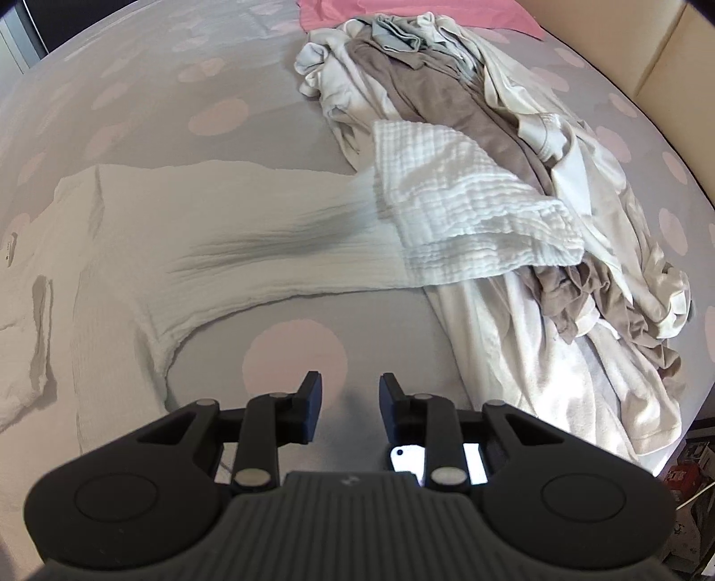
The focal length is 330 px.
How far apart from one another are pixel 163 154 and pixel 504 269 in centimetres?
35.6

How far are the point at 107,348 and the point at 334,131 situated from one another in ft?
0.958

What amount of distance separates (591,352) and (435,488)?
0.827ft

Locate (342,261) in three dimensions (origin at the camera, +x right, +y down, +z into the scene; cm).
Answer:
(-0.8, -3.3, 25.8)

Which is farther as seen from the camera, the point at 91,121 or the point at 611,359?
the point at 91,121

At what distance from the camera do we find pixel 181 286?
24.9 centimetres

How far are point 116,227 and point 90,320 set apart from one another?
9.6 cm

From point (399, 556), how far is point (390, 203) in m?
0.191

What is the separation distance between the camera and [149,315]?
0.777 ft

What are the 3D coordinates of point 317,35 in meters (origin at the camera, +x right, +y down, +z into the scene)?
(-0.036, -0.278, 0.266)

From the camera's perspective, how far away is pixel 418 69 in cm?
24.5

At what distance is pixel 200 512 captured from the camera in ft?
0.147

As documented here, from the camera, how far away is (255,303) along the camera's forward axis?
0.805 feet

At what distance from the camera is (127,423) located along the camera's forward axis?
0.673 ft

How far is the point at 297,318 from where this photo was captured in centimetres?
24.3

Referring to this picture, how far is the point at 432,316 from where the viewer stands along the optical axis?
246 millimetres

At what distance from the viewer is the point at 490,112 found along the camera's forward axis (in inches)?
8.92

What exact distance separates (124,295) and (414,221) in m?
0.240

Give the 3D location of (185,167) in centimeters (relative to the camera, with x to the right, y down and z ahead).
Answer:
(-17.1, -14.1, 29.7)

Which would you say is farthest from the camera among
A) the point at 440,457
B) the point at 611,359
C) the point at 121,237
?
the point at 121,237

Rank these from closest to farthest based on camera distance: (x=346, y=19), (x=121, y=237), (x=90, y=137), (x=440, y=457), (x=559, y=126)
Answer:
1. (x=440, y=457)
2. (x=559, y=126)
3. (x=121, y=237)
4. (x=90, y=137)
5. (x=346, y=19)

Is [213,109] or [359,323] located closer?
[359,323]

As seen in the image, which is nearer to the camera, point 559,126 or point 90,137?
point 559,126
